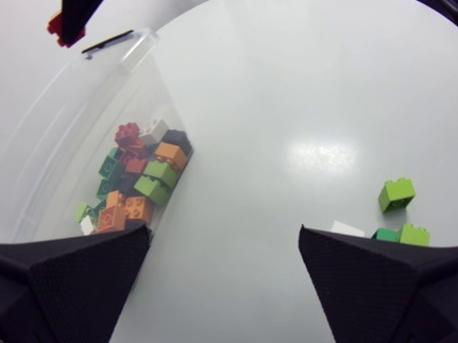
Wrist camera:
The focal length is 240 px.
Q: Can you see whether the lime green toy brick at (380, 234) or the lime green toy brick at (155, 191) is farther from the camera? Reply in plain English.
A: Ranking the lime green toy brick at (380, 234) and the lime green toy brick at (155, 191) by depth, the farther comes out as the lime green toy brick at (155, 191).
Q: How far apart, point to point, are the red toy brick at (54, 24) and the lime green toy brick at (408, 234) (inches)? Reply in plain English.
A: A string stretched from the red toy brick at (54, 24) to the lime green toy brick at (408, 234) would measure 13.6 inches.
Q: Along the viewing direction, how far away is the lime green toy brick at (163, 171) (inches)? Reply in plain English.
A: Measured from the camera, the lime green toy brick at (163, 171) is 11.3 inches away.
